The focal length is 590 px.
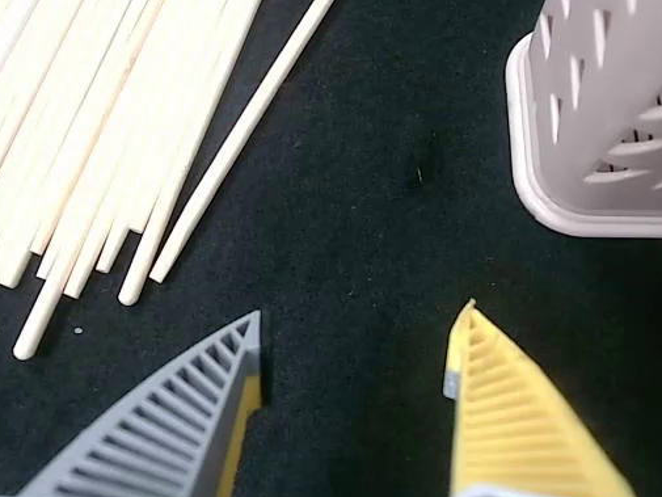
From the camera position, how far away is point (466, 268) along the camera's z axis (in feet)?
0.57

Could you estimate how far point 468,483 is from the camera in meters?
0.09

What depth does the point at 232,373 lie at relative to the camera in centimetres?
11.0

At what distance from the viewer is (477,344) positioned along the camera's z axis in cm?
12.9

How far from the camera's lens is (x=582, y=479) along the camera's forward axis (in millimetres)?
89

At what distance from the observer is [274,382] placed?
0.17 meters

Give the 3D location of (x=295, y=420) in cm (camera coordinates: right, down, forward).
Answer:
(-1.0, 4.7, 16.3)

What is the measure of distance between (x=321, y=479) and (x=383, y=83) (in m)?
0.12

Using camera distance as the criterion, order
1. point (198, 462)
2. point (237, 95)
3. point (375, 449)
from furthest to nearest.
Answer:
point (237, 95), point (375, 449), point (198, 462)

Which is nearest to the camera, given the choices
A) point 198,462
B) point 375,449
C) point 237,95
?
point 198,462

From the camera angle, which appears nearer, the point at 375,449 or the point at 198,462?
the point at 198,462

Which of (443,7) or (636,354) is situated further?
(443,7)

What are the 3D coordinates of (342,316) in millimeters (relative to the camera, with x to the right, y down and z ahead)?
(3, 20, 172)

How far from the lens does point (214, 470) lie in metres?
0.10

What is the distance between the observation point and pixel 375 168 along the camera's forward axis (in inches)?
7.34

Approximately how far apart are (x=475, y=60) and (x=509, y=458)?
0.14 meters

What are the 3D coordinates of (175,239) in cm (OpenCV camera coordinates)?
(-4.8, -0.3, 17.9)

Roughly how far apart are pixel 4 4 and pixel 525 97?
0.19m

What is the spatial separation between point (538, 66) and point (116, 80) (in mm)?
136

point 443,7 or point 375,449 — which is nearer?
point 375,449

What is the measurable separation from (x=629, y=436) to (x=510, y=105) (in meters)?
0.10

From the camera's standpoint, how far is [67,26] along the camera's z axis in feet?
0.68

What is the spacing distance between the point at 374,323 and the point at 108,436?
9.1 cm
